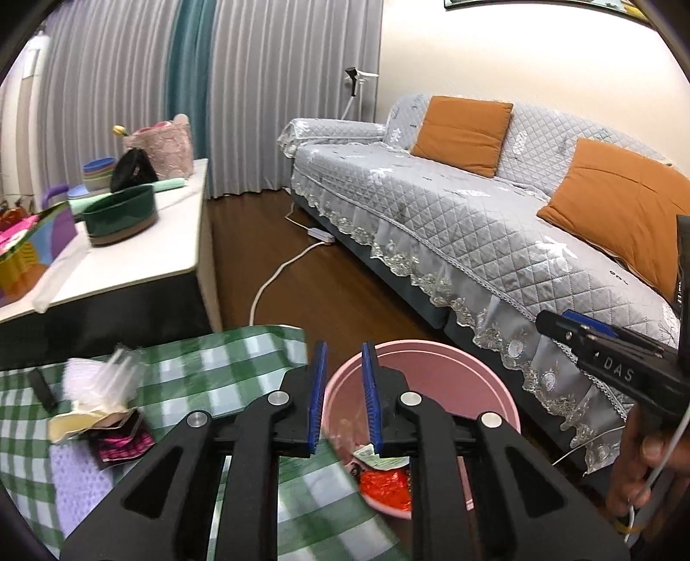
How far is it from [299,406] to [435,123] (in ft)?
4.825

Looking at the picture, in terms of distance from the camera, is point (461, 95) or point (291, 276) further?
point (461, 95)

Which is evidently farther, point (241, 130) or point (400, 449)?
point (241, 130)

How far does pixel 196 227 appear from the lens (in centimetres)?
34.6

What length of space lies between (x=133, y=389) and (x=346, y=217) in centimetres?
93.2

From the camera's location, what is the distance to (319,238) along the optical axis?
127.0 centimetres

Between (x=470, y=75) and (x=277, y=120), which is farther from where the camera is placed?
(x=277, y=120)

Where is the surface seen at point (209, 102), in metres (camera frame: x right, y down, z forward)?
(-0.998, -1.321, 1.434)

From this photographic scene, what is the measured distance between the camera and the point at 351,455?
17.59 inches

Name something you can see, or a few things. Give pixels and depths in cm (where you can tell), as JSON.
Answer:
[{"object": "sideboard", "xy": [130, 259], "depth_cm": 25.4}, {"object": "green bowl", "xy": [121, 216], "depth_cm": 27.8}, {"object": "pink wrapper", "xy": [121, 445]}, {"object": "green checked tablecloth", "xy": [194, 367], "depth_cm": 26.0}]

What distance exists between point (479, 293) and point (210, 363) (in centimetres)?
53.7

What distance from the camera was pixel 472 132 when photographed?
3.290 feet

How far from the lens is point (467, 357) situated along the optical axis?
13.59 inches

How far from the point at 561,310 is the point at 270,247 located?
1.153 metres

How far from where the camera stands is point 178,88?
1.202 metres

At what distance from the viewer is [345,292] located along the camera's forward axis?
94.6cm

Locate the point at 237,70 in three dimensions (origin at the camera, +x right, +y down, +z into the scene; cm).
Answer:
(-80.8, -157.3, 139.4)

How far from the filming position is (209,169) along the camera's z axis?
173.8cm
